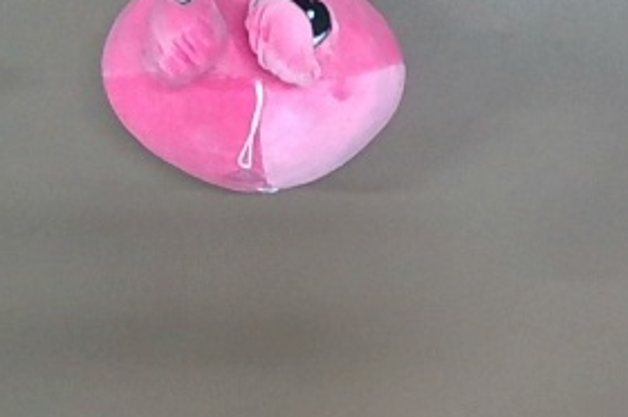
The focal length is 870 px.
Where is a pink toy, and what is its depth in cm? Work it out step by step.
Pixel: (254, 72)
Edges: (127, 9), (376, 133)
Size in the image = √((376 - 127)² + (133 - 9)²) = 278 px
True size ≈ 16.8 cm
Distance = focal length × true size / size in the image = 870 × 16.8 / 278 = 52.6 cm
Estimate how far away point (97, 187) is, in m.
0.651
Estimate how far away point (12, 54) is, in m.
0.632
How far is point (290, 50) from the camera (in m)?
0.453
